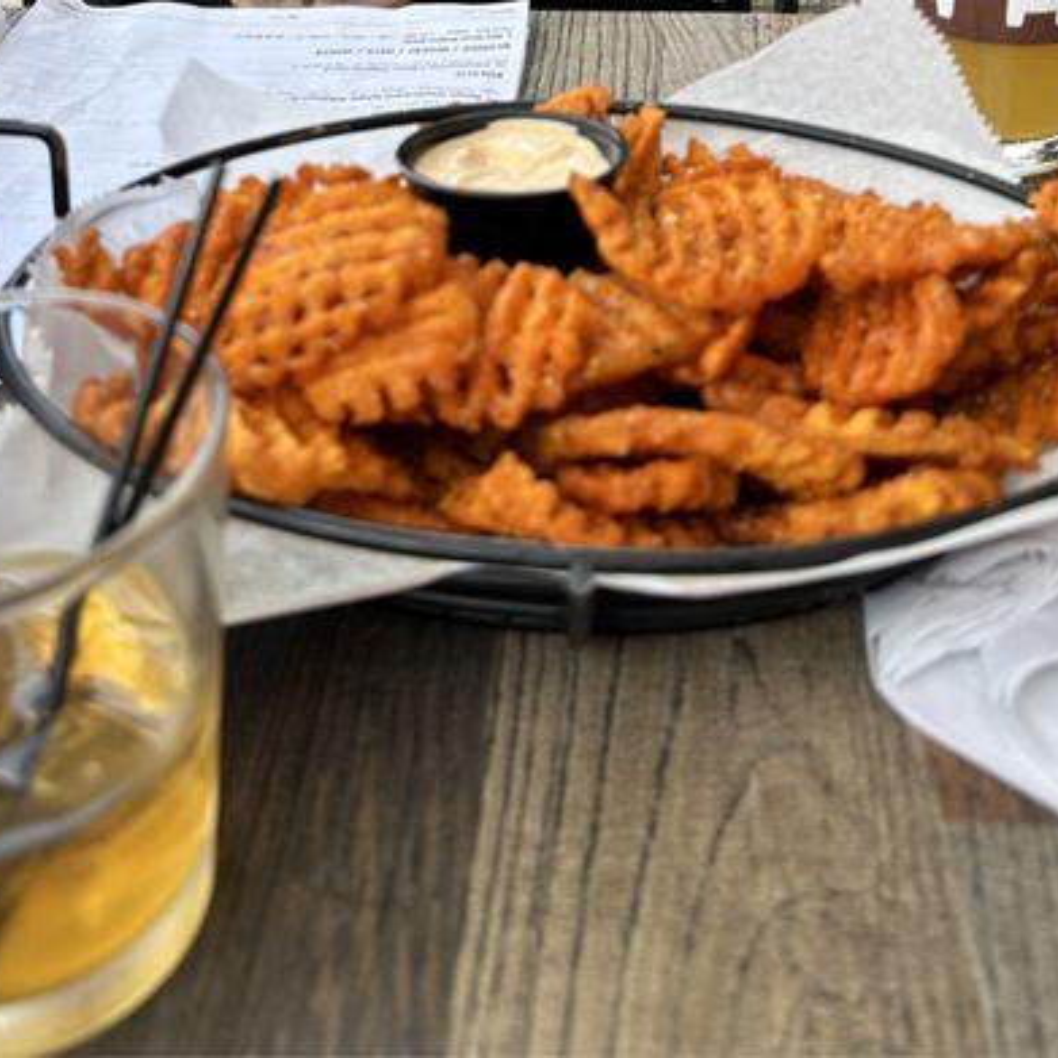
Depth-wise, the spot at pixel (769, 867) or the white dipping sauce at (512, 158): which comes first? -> The spot at pixel (769, 867).
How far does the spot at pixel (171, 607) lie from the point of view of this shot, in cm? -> About 42 centimeters.
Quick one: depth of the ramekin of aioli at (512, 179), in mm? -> About 578 millimeters.
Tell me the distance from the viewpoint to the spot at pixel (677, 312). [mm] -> About 513 millimeters.
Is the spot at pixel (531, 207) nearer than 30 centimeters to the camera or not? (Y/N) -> N.
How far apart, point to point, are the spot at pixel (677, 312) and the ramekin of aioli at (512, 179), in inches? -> About 3 inches.
